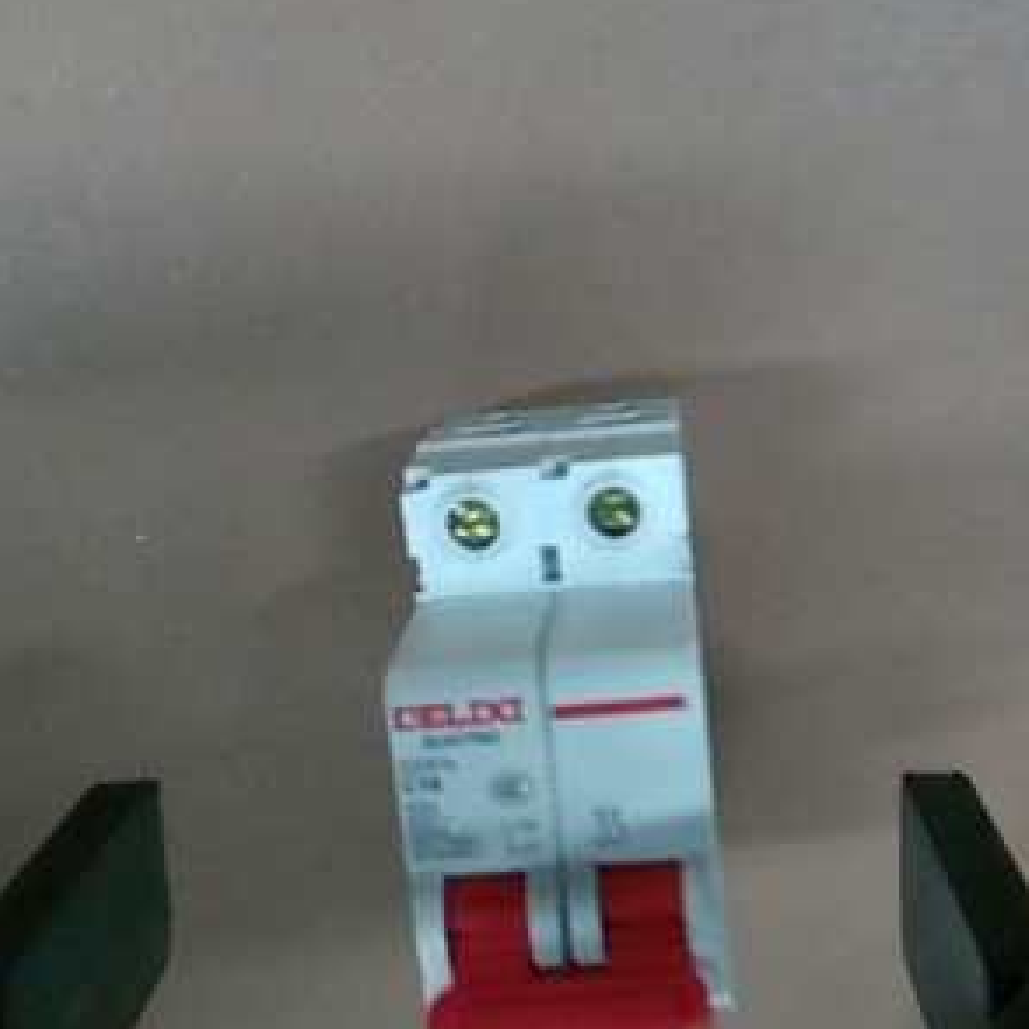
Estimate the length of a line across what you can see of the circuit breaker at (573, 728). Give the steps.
Physical size ~ 3.7 cm
Edges: (389, 745), (710, 716)
Size in pixels = sqrt((710 - 389)**2 + (745 - 716)**2) = 322 px
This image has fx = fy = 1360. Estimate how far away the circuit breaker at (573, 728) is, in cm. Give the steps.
Distance = focal length * physical size / size in pixels = 1360 * 3.7 / 322 = 15.6 cm
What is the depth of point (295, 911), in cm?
22.8
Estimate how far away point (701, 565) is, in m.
0.215
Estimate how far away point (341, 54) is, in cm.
20.4
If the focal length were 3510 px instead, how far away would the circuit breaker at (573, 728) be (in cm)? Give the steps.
Distance = focal length * physical size / size in pixels = 3510 * 3.7 / 322 = 40.3 cm
